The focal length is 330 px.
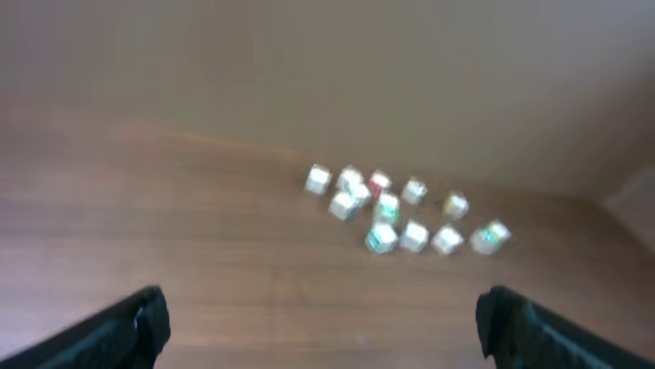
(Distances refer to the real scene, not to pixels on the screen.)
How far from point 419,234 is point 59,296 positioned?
461 mm

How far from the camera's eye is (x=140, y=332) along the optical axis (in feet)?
0.269

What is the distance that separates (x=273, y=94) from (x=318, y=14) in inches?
5.99

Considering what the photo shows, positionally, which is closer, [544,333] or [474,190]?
[544,333]

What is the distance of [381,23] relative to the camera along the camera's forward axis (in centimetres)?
53.3

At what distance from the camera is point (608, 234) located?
31.19 inches

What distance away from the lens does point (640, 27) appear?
1.976ft

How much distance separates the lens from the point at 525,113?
27.40 inches

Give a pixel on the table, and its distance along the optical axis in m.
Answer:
(322, 312), 0.407 m

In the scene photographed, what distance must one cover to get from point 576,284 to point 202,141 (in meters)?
0.724

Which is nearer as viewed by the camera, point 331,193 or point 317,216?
point 317,216

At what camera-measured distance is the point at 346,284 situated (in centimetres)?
44.7

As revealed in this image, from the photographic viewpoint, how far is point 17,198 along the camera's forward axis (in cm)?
39.2

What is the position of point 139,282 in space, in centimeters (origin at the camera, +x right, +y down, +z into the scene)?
(-20.9, 10.7, 36.4)

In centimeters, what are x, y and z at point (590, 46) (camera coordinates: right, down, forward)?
(48.7, -25.9, 61.3)

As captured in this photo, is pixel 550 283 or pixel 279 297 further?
pixel 550 283

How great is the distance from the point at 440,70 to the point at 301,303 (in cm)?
47.0

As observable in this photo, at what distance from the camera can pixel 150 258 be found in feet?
1.271
